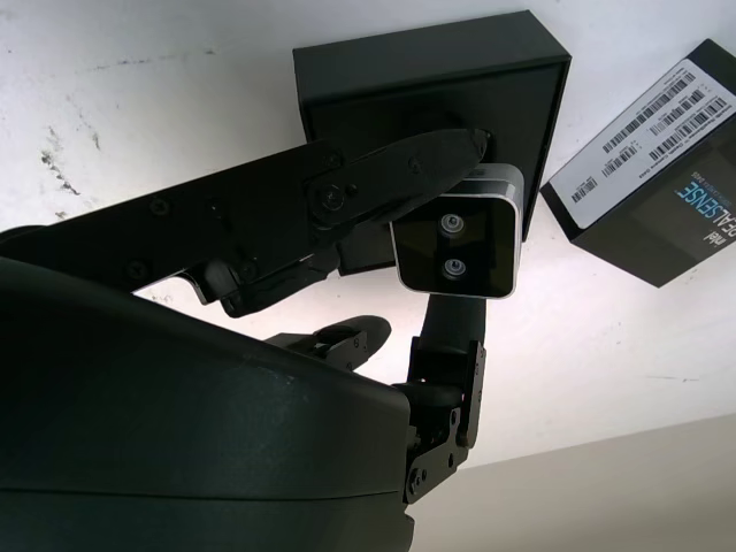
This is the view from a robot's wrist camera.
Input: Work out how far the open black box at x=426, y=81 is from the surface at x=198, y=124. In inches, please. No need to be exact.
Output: 4 inches
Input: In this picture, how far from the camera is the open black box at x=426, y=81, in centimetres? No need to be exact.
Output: 14 centimetres
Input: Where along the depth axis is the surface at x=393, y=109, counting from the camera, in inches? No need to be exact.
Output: 6 inches
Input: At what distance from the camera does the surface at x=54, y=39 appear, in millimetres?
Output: 148 millimetres
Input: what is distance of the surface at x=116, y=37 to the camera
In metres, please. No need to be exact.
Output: 0.15 metres
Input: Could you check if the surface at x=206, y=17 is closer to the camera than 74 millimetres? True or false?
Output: false
